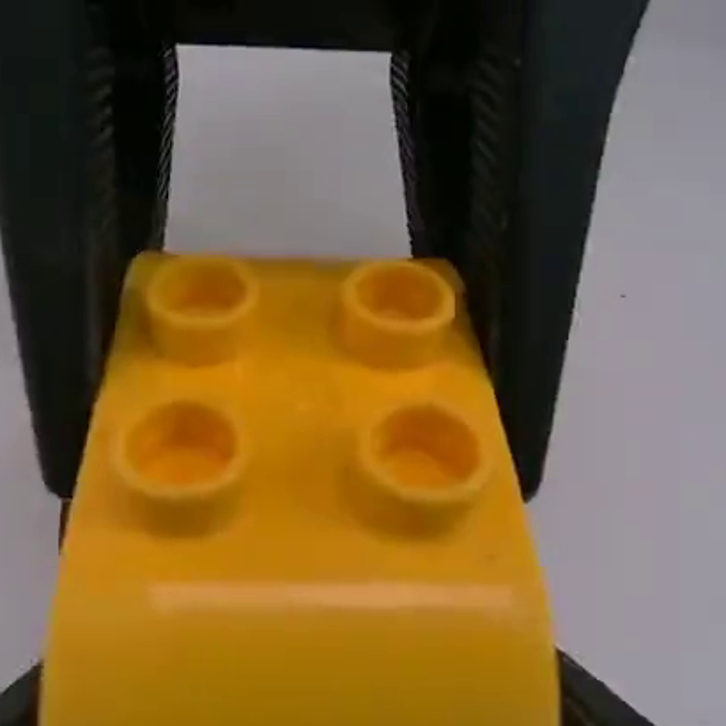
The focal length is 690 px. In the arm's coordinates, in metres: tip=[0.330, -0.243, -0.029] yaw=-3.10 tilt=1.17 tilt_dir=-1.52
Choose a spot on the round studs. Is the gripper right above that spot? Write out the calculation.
Round studs: pixel (422, 450)
Where the gripper would land: (303, 682)
Gap right in the picture ≈ 0.011 m
Gap up in the picture ≈ 0.001 m
Picture right, in the arm's axes = (cos(yaw), sin(yaw)) = (cos(-3.10), sin(-3.10)) = (-0.999, -0.042)
Picture up, in the arm's axes = (-sin(yaw), cos(yaw)) = (0.042, -0.999)
Move = gap right × picture right + gap up × picture up = 0.011 × (-0.999, -0.042) + 0.001 × (0.042, -0.999) = (-0.011, -0.001) m
Goal = tip + move = (0.330, -0.243) + (-0.011, -0.001) = (0.319, -0.244) m
Length of the move = √((-0.011)² + (-0.001)²) = 0.011 m
Lined up (within 0.02 m)? 0.011 < 0.02, so yes
